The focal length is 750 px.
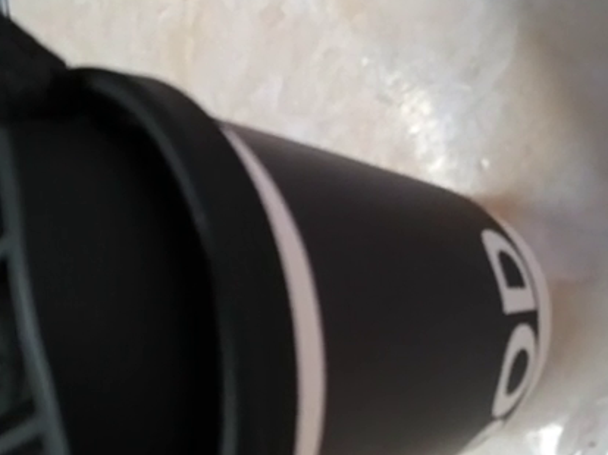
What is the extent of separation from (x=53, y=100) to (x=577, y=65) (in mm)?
120

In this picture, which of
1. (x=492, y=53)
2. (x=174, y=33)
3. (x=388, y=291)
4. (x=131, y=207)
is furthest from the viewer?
(x=174, y=33)

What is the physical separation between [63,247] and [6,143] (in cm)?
1.7

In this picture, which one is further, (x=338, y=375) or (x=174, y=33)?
(x=174, y=33)

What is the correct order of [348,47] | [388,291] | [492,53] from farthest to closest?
1. [348,47]
2. [492,53]
3. [388,291]

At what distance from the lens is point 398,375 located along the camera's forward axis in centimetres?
10.3

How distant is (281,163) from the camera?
10.2 centimetres

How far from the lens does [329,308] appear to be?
93 mm

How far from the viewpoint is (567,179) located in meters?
0.168

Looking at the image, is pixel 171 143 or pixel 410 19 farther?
pixel 410 19

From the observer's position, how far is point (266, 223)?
8.9 centimetres

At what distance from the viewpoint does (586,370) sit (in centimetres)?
16.3

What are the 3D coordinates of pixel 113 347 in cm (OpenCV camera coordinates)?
(-2.0, 1.2, 7.6)

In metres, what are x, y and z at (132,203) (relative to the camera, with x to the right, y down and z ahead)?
(-0.020, -0.003, 0.084)

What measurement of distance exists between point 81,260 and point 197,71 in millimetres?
194

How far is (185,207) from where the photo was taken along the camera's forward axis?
0.086 m

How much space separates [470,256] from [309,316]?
52 mm

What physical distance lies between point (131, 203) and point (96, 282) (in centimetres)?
1.1

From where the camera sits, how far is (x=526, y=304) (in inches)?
5.89

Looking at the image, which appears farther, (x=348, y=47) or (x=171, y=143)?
(x=348, y=47)

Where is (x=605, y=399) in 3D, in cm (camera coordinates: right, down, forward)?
(6.8, 3.8, 16.0)

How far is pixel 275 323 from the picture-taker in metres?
0.084

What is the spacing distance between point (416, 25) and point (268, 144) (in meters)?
0.107
